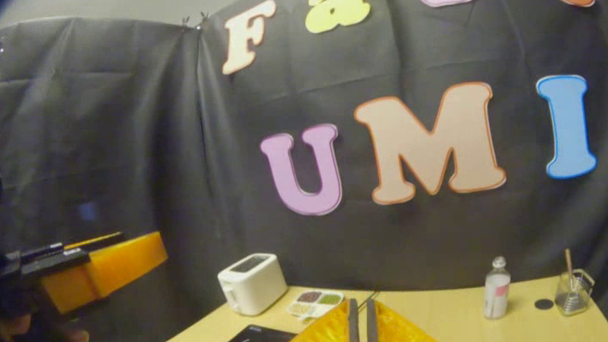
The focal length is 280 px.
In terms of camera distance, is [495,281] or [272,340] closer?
[495,281]

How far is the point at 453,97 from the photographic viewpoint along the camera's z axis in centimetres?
60.0

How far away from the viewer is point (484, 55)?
0.541 metres

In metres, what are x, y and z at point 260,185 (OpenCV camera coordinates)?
(-0.151, 0.055, 0.934)

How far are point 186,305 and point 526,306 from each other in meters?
1.137

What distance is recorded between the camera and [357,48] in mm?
717

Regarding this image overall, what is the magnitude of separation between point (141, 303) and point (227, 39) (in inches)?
45.91

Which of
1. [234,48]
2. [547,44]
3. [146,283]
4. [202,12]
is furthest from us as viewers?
[202,12]

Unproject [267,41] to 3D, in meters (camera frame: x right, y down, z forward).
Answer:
(-0.151, -0.517, 0.877)

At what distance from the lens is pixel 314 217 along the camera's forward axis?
0.851m

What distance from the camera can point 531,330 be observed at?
14.00 inches

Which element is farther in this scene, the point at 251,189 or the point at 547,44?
the point at 251,189

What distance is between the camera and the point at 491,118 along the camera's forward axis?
55.7cm

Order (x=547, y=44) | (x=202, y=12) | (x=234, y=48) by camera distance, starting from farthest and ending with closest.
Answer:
(x=202, y=12)
(x=234, y=48)
(x=547, y=44)

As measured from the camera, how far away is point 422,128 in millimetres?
650

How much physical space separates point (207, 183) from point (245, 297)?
0.499 metres

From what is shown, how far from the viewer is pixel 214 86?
3.292 feet

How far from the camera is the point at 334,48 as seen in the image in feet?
2.471

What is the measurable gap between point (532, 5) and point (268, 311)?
1.319m

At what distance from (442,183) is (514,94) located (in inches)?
13.14

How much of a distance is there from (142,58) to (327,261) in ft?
3.680

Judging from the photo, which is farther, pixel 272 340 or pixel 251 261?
pixel 251 261

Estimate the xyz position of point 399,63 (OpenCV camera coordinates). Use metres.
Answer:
(0.243, -0.337, 0.661)
